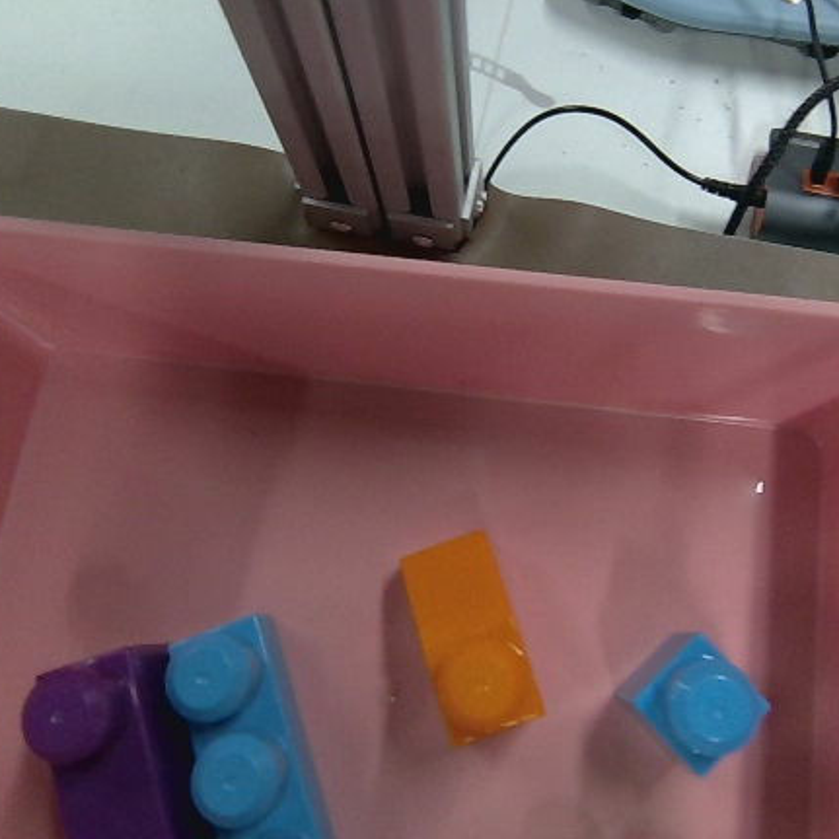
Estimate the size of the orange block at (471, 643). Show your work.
Physical size ≈ 6.3 cm
Opposite edges: (439, 546), (500, 728)
Apparent size = √((500 − 439)² + (728 − 546)²) = 192 px
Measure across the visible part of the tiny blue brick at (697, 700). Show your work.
Physical size ≈ 3.1 cm
Opposite edges: (659, 739), (732, 666)
Apparent size = √((732 − 659)² + (739 − 666)²) = 103 px
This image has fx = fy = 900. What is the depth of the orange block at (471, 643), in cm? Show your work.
Depth = focal length × physical size ÷ apparent size = 900 × 6.3 ÷ 192 = 29.5 cm
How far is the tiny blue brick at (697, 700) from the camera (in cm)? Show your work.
Depth = focal length × physical size ÷ apparent size = 900 × 3.1 ÷ 103 = 27.1 cm
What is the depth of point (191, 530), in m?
0.332
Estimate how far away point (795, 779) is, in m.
0.307
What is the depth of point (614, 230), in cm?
36.6
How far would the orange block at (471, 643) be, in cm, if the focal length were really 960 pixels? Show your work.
Depth = focal length × physical size ÷ apparent size = 960 × 6.3 ÷ 192 = 31.5 cm
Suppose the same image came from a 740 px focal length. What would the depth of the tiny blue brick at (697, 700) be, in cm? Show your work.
Depth = focal length × physical size ÷ apparent size = 740 × 3.1 ÷ 103 = 22.3 cm
